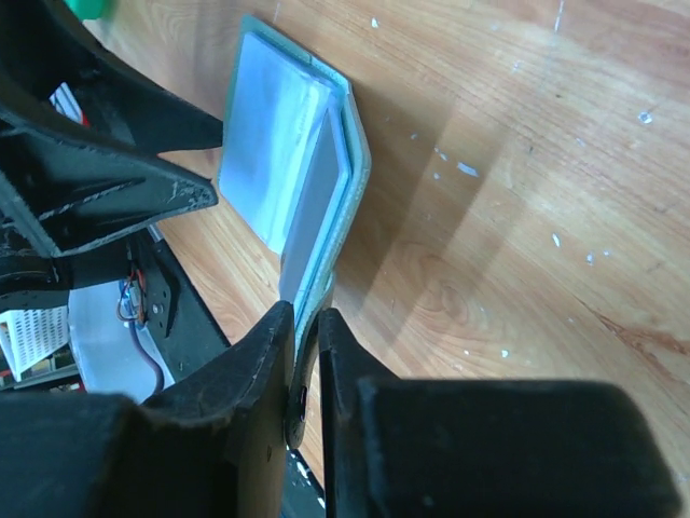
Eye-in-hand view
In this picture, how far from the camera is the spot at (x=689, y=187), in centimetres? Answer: approximately 11.7 centimetres
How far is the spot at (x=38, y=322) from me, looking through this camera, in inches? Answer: approximately 30.8 inches
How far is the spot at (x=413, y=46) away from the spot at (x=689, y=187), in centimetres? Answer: approximately 9.9 centimetres
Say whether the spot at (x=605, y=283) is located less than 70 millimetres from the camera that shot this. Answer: no
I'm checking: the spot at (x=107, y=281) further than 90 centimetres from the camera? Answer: no
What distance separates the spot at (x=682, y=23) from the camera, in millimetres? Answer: approximately 112 millimetres
